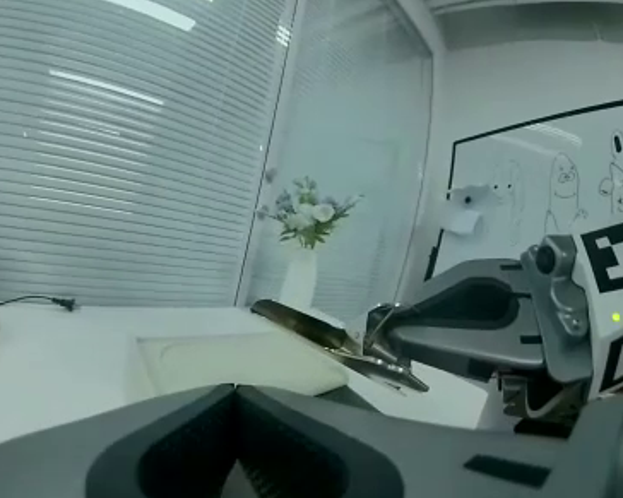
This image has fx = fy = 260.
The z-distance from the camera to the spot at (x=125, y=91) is 39.8 cm.
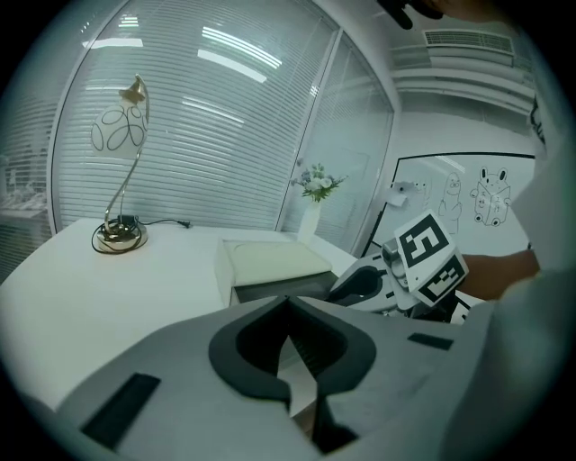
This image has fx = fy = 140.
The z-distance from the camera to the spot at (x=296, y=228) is 83.6 cm.
